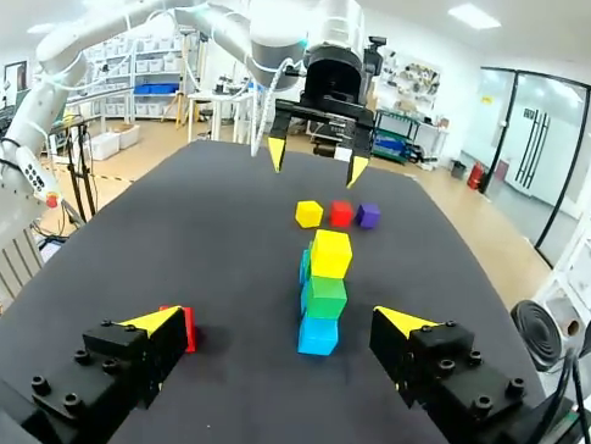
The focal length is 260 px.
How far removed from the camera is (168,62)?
347.0cm

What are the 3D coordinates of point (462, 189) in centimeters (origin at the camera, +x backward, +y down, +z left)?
(-343.7, -50.7, -263.8)

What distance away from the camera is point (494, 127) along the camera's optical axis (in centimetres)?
329.2

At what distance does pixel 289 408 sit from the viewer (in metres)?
0.167

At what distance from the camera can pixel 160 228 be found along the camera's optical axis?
1.088 feet

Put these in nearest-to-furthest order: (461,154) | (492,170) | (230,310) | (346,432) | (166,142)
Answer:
(346,432)
(230,310)
(166,142)
(492,170)
(461,154)

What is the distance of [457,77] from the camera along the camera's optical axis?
11.298ft

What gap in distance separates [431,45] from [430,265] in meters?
4.763

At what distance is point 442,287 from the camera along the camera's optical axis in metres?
0.323

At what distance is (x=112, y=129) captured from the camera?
264.1 centimetres

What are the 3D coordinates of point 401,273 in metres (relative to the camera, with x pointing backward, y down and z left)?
(-0.339, 0.073, -0.150)

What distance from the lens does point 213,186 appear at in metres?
0.469

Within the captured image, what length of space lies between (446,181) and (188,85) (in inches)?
180.17

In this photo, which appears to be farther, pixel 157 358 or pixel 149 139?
pixel 149 139

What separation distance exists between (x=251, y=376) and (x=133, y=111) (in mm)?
5109

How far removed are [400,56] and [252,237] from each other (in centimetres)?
458.2

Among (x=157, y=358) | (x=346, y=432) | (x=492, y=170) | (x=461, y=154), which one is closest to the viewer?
(x=157, y=358)

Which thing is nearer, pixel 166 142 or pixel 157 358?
pixel 157 358

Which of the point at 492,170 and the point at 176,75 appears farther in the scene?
the point at 176,75

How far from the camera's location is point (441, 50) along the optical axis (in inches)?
127.57

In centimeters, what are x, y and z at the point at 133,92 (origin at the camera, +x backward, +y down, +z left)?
(-360.0, -239.1, 295.5)

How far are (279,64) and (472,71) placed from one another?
5067 millimetres

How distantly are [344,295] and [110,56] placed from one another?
5.787m
